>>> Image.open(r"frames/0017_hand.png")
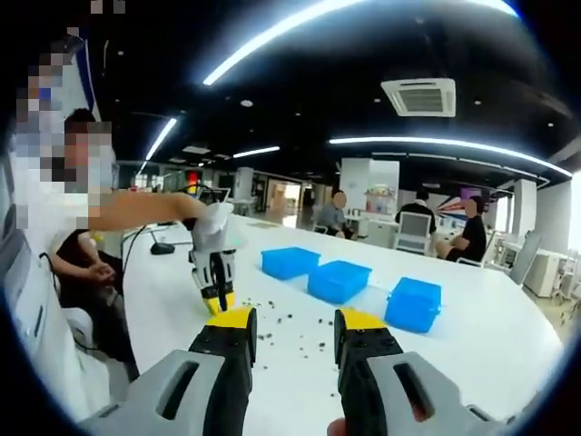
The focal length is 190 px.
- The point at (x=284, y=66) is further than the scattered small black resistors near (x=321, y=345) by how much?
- 164.8 centimetres
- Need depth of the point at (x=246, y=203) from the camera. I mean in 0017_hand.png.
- 479.8 centimetres
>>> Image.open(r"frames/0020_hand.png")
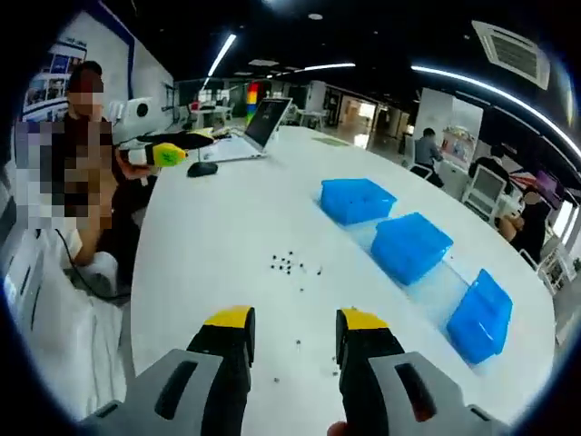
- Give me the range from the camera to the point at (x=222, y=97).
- 442.3 centimetres
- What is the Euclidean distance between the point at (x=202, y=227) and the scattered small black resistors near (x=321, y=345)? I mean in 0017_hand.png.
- 27.0 centimetres
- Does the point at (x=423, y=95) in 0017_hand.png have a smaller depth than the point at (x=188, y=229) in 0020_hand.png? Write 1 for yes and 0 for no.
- 0
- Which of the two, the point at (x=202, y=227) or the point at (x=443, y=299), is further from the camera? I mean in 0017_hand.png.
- the point at (x=443, y=299)
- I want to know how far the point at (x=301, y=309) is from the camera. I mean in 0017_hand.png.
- 38.2 centimetres
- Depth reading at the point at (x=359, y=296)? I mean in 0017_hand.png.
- 45.6 centimetres
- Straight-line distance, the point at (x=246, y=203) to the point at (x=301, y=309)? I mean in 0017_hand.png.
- 462.7 centimetres
